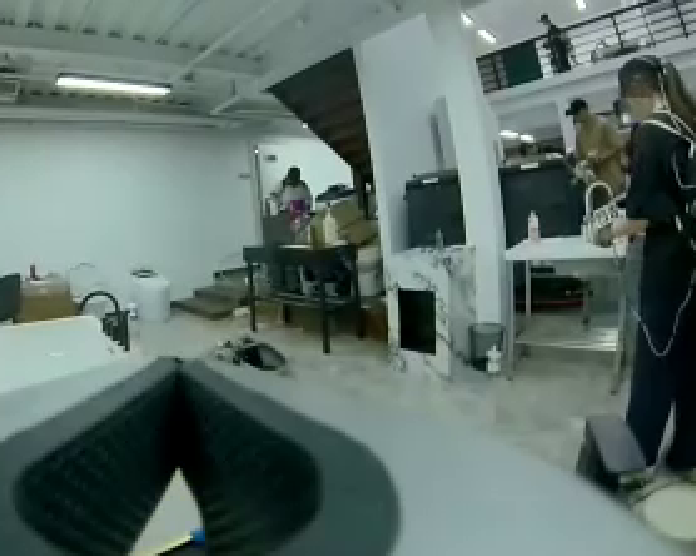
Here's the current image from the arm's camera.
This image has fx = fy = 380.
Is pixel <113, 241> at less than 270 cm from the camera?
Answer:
No.
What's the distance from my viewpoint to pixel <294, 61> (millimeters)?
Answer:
3375 mm.
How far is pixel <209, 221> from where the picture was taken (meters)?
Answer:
5.055 m.
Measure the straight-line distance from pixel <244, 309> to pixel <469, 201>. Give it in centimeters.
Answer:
280.7 cm.
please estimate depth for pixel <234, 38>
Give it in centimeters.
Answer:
301.9 cm.
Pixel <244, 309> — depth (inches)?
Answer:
176.9 in.
